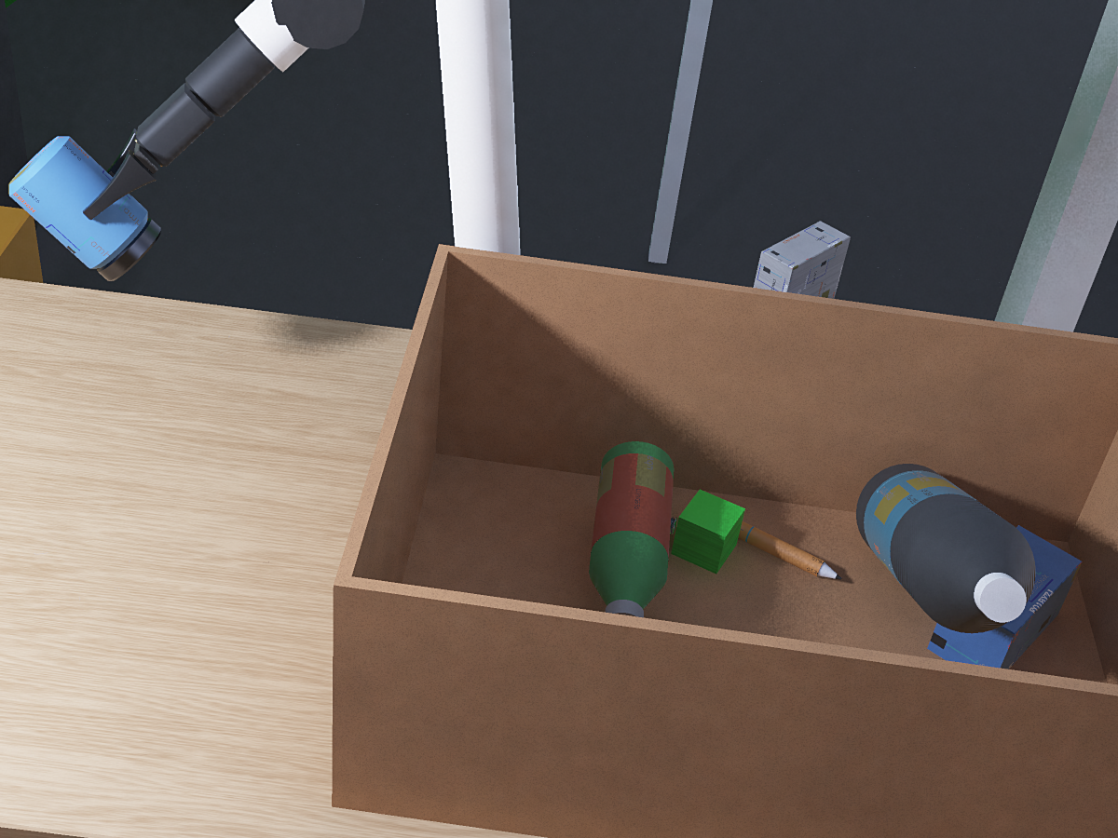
**So how far is pixel 17,709 from the marker at pixel 785,551? A rough figure will do.**
25 in

**How far does the camera sit from the marker at pixel 785,551? A rough figure will do.**
48 in

**Estimate the distance between the camera and pixel 950,74. A rough figure will do.**
169 in

**Give me the range from the camera to the bottle at pixel 947,548. A rough figure will do.**
39 in

**So how much further back is pixel 417,273 than the jar at pixel 65,199, then? A rough figure will do.**
78 in

**Compare the depth of the cube at pixel 707,531 and pixel 679,832. Which is farther?**
the cube at pixel 707,531

